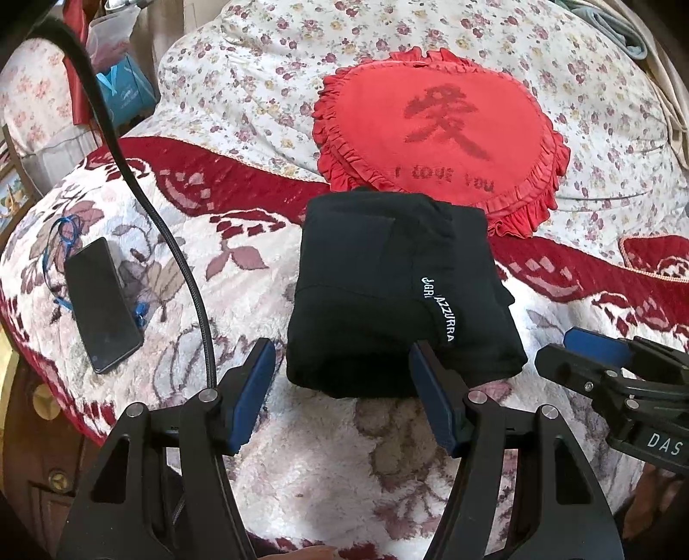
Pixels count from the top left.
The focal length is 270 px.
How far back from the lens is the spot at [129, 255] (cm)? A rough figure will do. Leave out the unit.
27
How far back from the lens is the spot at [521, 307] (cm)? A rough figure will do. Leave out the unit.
23
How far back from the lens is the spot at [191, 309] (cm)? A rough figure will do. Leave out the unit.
23
